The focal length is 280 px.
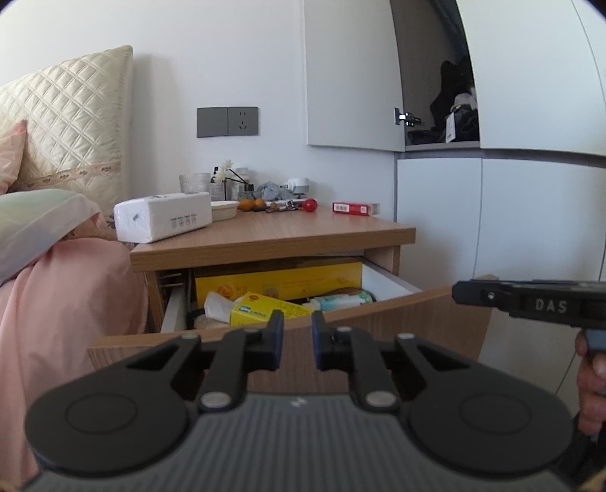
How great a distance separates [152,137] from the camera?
641 millimetres

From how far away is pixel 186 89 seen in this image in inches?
25.11

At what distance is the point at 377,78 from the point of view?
78.1cm

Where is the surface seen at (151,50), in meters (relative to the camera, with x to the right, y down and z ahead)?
(-0.429, -0.578, 0.562)

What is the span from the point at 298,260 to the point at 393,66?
81.2cm

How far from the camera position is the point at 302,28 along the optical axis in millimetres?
675

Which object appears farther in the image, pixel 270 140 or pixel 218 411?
pixel 270 140

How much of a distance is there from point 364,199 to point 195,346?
34.57 inches

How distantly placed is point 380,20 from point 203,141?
771 mm

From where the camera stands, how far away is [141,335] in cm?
16.9

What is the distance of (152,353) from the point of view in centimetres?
7.7

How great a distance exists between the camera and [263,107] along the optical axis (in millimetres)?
724

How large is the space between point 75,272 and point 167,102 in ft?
1.789

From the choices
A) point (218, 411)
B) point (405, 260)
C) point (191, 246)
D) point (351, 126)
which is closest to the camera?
point (218, 411)

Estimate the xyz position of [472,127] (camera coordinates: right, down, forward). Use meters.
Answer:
(0.487, -0.352, 0.629)

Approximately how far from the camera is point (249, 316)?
30.2 cm

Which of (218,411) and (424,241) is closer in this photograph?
(218,411)

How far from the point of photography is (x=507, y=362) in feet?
1.733

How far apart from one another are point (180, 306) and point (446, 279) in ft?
2.349

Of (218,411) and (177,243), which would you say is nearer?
(218,411)

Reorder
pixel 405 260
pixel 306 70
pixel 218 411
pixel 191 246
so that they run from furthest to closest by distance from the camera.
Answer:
pixel 405 260
pixel 306 70
pixel 191 246
pixel 218 411

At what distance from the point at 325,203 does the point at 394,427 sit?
833mm

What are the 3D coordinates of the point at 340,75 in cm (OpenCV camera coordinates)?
(12.2, -54.7, 74.5)
